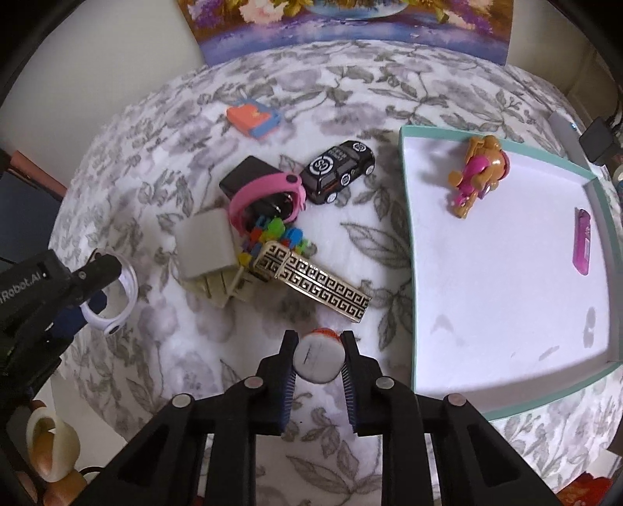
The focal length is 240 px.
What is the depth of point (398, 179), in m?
0.188
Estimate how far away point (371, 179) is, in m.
0.193
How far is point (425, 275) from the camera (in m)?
0.165
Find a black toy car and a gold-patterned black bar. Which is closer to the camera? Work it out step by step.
Black toy car: at (345, 162), depth ~ 17.4 cm
Gold-patterned black bar: at (277, 262), depth ~ 14.3 cm
Depths: 14.3 < 17.4
Closer: gold-patterned black bar
